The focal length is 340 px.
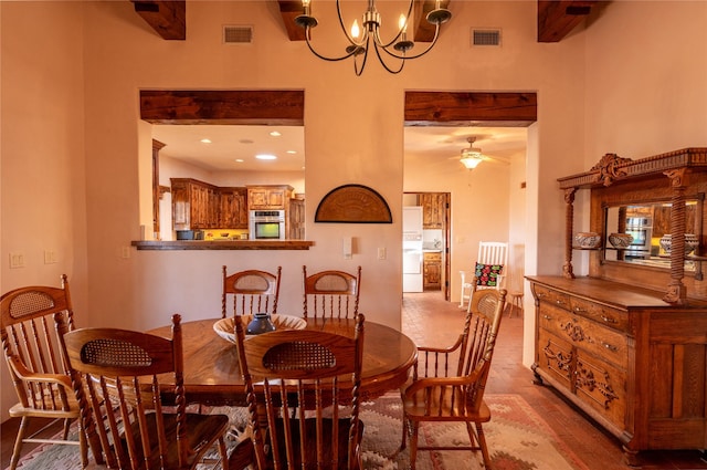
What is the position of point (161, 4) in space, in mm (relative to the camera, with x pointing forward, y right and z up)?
(2605, -1464, 1755)

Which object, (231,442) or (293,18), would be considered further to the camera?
(293,18)

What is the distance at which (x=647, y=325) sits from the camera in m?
1.91

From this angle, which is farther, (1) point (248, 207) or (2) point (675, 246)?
(1) point (248, 207)

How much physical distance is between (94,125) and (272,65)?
1640mm

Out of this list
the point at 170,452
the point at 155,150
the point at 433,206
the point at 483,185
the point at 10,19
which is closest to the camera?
the point at 170,452

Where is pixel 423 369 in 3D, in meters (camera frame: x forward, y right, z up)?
(3.15, 0.65, -1.24)

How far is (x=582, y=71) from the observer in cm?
304

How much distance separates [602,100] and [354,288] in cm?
261

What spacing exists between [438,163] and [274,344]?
18.7 feet

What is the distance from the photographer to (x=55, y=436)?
2191 millimetres

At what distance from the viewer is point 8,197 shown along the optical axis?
2.31 meters

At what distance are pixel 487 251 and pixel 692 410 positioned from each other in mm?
4014

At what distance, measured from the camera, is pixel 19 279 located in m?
2.38

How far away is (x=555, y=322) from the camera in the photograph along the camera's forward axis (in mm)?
2650

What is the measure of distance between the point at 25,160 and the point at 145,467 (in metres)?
2.41

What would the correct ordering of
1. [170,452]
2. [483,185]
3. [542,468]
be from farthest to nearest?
[483,185] > [542,468] > [170,452]

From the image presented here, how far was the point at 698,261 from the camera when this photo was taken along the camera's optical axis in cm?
207

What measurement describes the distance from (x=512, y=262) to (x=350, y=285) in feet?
14.3

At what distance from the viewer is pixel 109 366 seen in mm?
1112

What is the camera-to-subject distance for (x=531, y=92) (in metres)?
3.07

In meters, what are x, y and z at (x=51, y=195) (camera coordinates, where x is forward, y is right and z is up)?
(2.67, -2.37, 0.31)

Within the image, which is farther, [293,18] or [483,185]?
[483,185]
